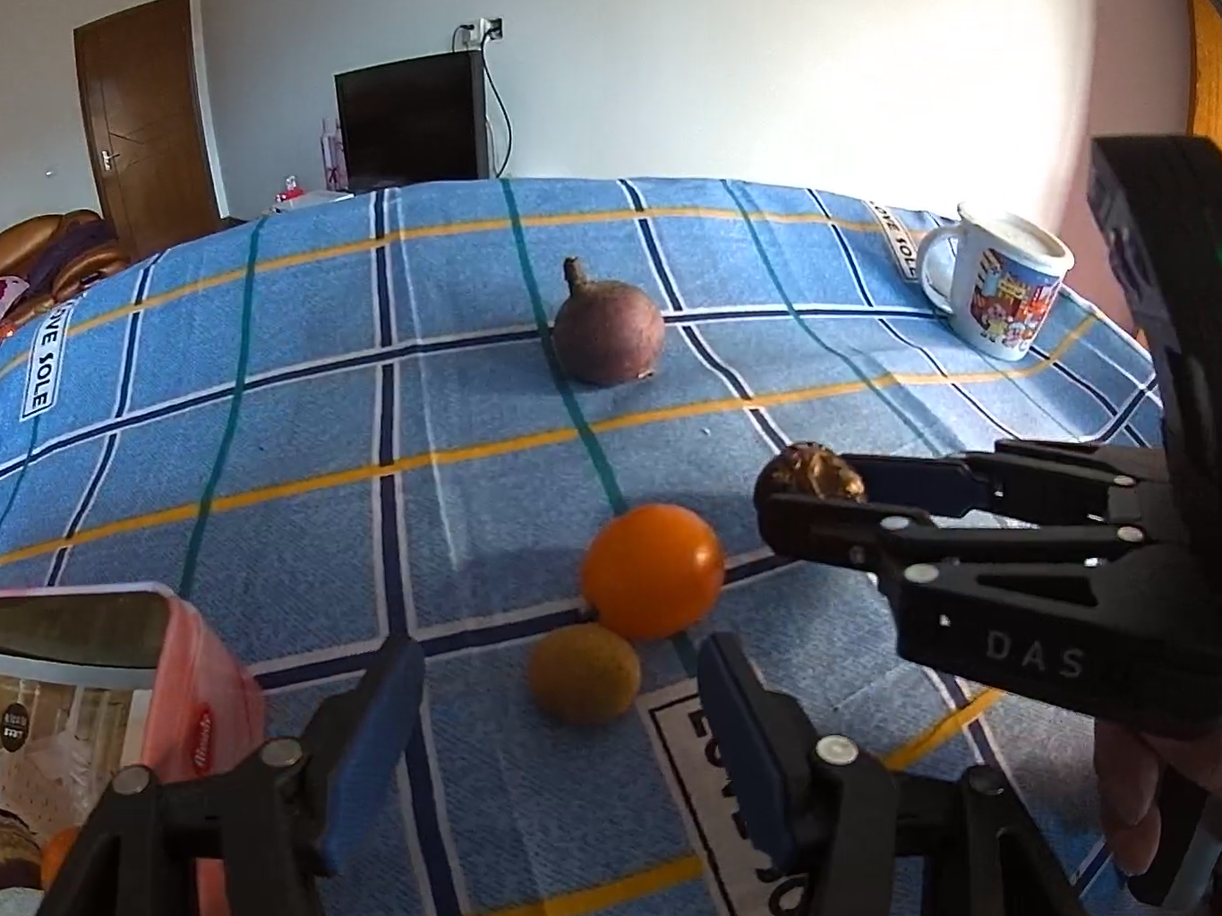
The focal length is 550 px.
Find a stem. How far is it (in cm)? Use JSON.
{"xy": [574, 271], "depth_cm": 21.3}
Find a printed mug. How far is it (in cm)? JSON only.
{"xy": [1005, 295], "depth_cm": 26.1}
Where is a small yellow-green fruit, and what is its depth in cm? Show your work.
Location: (585, 673)
Opposite edges: (526, 674), (640, 674)
Size in the image = 640 - 526 = 114 px
Physical size ~ 2.7 cm
Distance = focal length * physical size / size in the image = 550 * 2.7 / 114 = 13.0 cm
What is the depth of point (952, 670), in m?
0.079
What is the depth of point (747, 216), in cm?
31.4
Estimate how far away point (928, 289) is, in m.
0.316
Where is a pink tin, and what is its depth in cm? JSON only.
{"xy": [204, 698], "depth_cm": 9.9}
